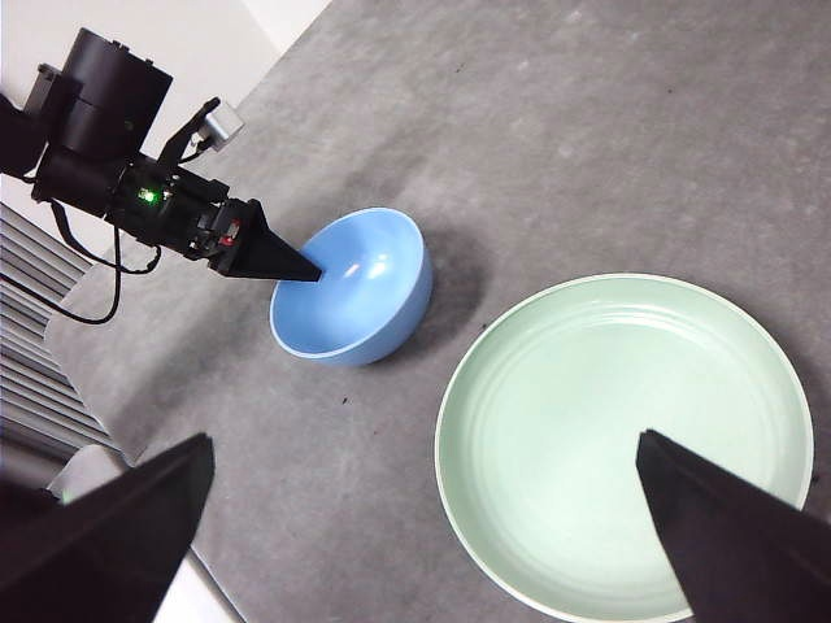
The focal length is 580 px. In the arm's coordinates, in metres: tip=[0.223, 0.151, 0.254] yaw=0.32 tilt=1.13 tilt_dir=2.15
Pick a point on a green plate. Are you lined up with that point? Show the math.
Green plate: at (604, 357)
Going straight down, the gripper lands: below the image
Gap right in the image ≈ 0.010 m
Gap up in the image ≈ 0.154 m
Image right, in the arm's axes = (cos(yaw), sin(yaw)) = (cos(0.32), sin(0.32)) = (0.949, 0.315)
Image up, in the arm's axes = (-sin(yaw), cos(yaw)) = (-0.315, 0.949)
Move = gap right * image right + gap up * image up = 0.010 * (0.949, 0.315) + 0.154 * (-0.315, 0.949) = (-0.039, 0.149) m
New position = tip + move = (0.223, 0.151) + (-0.039, 0.149) = (0.184, 0.300) m
Distance to move = sqrt((-0.039)^2 + 0.149^2) = 0.154 m
Lined up (within 0.02 m)? 0.154 >= 0.02, so no
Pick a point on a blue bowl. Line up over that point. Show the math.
Blue bowl: at (347, 318)
Going straight down, the gripper lands: below the image
Gap right in the image ≈ -0.181 m
Gap up in the image ≈ 0.244 m
Image right, in the arm's axes = (cos(yaw), sin(yaw)) = (cos(0.32), sin(0.32)) = (0.949, 0.315)
Image up, in the arm's axes = (-sin(yaw), cos(yaw)) = (-0.315, 0.949)
Move = gap right * image right + gap up * image up = -0.181 * (0.949, 0.315) + 0.244 * (-0.315, 0.949) = (-0.249, 0.175) m
New position = tip + move = (0.223, 0.151) + (-0.249, 0.175) = (-0.026, 0.326) m
Distance to move = sqrt((-0.249)^2 + 0.175^2) = 0.304 m
Lined up to begin with (within 0.02 m)? 0.304 >= 0.02, so no
